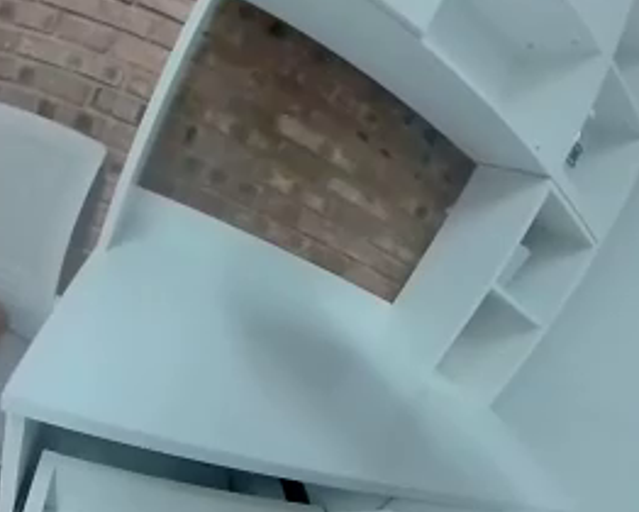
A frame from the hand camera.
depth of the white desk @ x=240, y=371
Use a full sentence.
Along the camera's viewing axis, the white desk @ x=240, y=371 is 37.5cm out.
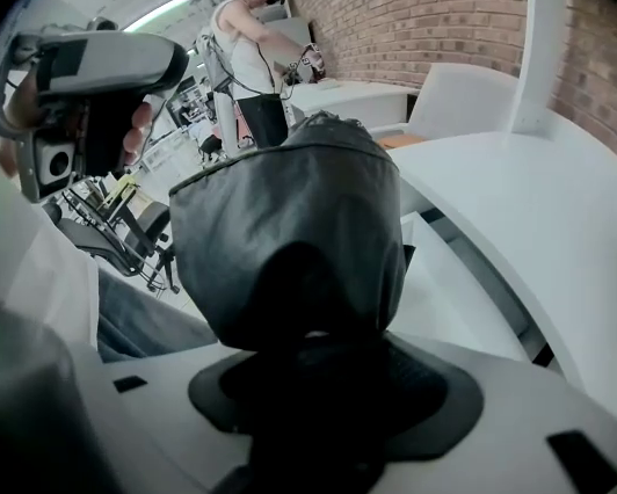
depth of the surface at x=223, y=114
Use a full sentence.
Along the camera's viewing axis, the surface at x=223, y=114 is 84.4cm out.
